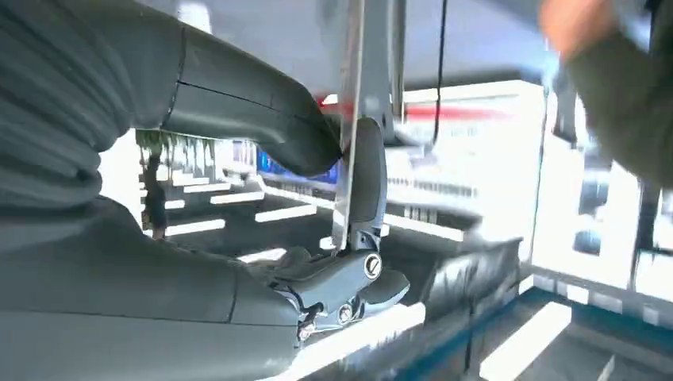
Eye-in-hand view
Q: When you look at this picture and think about how far things are from the camera, which would you say is nearer, pixel (x=641, y=82) or pixel (x=390, y=122)?
A: Pixel (x=641, y=82)
Q: Depth of pixel (x=380, y=82) from the viewer? Roughly is fine.
A: 51 inches
Q: Camera distance of pixel (x=639, y=81)? Roughly is fine.
A: 20 inches
Q: How far back is pixel (x=379, y=67) relative to pixel (x=640, y=131), as seen by the camera? Roughly is fine.
A: 30 inches
Q: depth of pixel (x=651, y=81)
Roughly is fine.
A: 20 inches
Q: What is the distance between pixel (x=651, y=81) and pixel (x=390, y=122), measured point to point? Roughly is fine.
A: 34 inches
